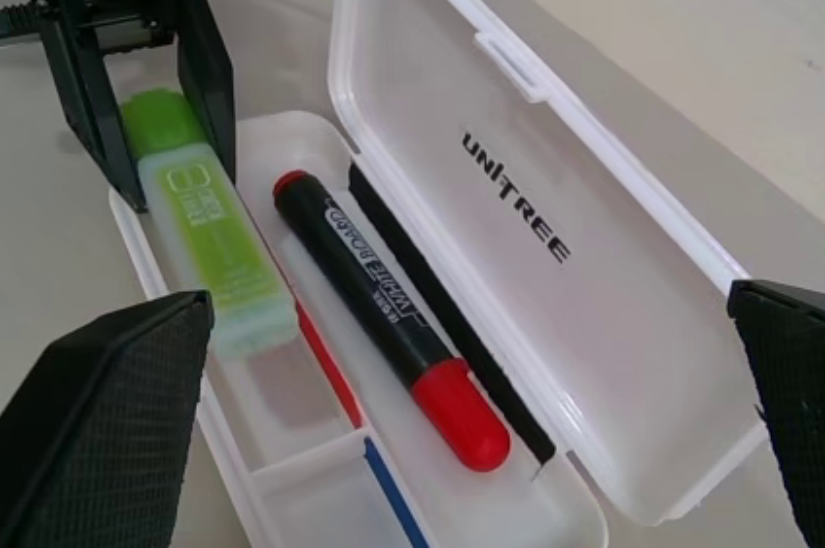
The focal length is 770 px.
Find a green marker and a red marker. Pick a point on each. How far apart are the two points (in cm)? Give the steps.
Green marker: at (216, 251), depth ≈ 23.7 cm
Red marker: at (446, 393), depth ≈ 23.5 cm
Offset in the image plane ≈ 8.3 cm
Depth offset = 23.7 - 23.5 = 0.2 cm
Distance = sqrt(offset in the image plane^2 + depth offset^2) = sqrt(8.3^2 + 0.2^2) = 8.3 cm
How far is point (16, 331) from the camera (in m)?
0.237
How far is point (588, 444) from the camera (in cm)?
22.7
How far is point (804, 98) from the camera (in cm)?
44.1
